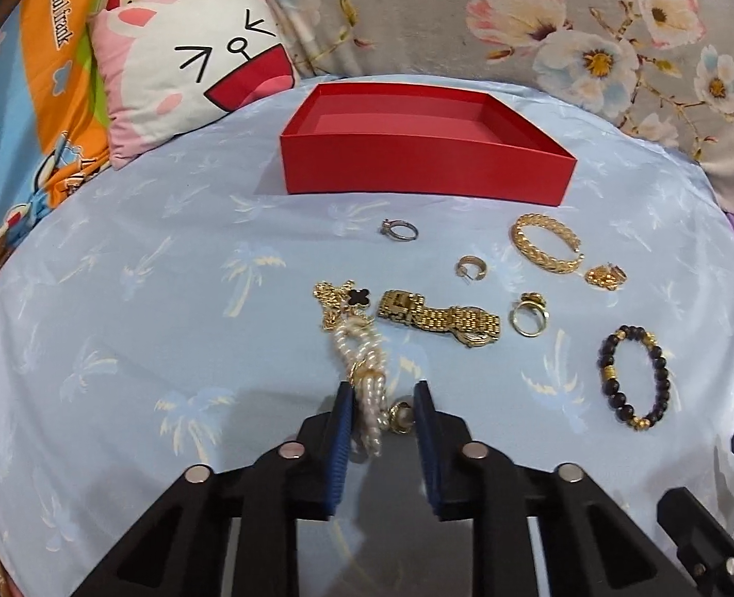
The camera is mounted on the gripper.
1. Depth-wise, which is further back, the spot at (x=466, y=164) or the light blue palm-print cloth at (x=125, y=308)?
the spot at (x=466, y=164)
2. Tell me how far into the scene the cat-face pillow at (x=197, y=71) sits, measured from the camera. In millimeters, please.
336 mm
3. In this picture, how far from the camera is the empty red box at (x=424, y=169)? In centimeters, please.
22.4 cm
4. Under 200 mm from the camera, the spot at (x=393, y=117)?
no
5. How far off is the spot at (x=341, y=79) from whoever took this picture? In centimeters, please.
53.4 cm
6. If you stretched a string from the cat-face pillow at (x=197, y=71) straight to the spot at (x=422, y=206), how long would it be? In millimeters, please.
420 mm
